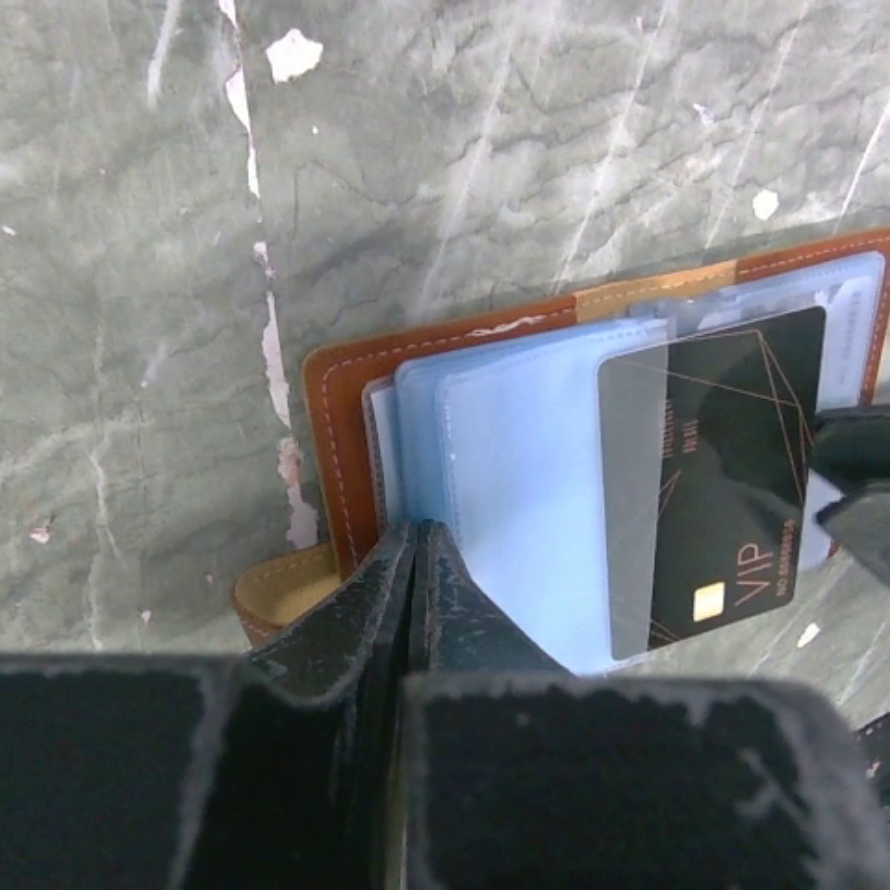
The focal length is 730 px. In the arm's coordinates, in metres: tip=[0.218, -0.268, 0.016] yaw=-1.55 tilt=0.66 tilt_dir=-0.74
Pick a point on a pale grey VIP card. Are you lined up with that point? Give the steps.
Pale grey VIP card: at (629, 388)
Spot straight below the gripper: (430, 516)
Gap right in the image ≈ 0.039 m
Gap up in the image ≈ 0.027 m
Image right, in the arm's axes = (cos(yaw), sin(yaw)) = (cos(-1.55), sin(-1.55)) = (0.021, -1.000)
Image up, in the arm's axes = (-sin(yaw), cos(yaw)) = (1.000, 0.021)
Move = gap right × image right + gap up × image up = 0.039 × (0.021, -1.000) + 0.027 × (1.000, 0.021) = (0.028, -0.038) m
New position = tip + move = (0.218, -0.268) + (0.028, -0.038) = (0.246, -0.306) m
Distance to move = √(0.028² + (-0.038)²) = 0.047 m
Lined up (within 0.02 m)? 0.047 ≥ 0.02, so no
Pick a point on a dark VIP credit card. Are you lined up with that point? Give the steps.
Dark VIP credit card: at (740, 390)
Spot straight below the gripper: (430, 516)
Gap right in the image ≈ 0.070 m
Gap up in the image ≈ 0.023 m
Image right, in the arm's axes = (cos(yaw), sin(yaw)) = (cos(-1.55), sin(-1.55)) = (0.021, -1.000)
Image up, in the arm's axes = (-sin(yaw), cos(yaw)) = (1.000, 0.021)
Move = gap right × image right + gap up × image up = 0.070 × (0.021, -1.000) + 0.023 × (1.000, 0.021) = (0.024, -0.070) m
New position = tip + move = (0.218, -0.268) + (0.024, -0.070) = (0.242, -0.338) m
Distance to move = √(0.024² + (-0.070)²) = 0.074 m
Lined up (within 0.02 m)? 0.074 ≥ 0.02, so no
